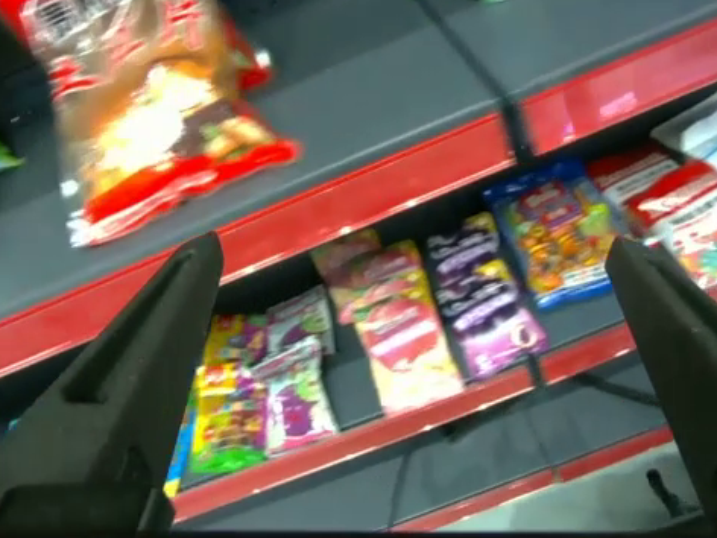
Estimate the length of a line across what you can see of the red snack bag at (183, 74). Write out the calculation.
True size ≈ 18.9 cm
Endpoints: (55, 115), (265, 49)
Size in pixels = sqrt((265 - 55)^2 + (115 - 49)^2) = 220 px
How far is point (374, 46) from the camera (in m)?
0.447
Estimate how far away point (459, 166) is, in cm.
36.4
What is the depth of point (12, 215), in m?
0.462
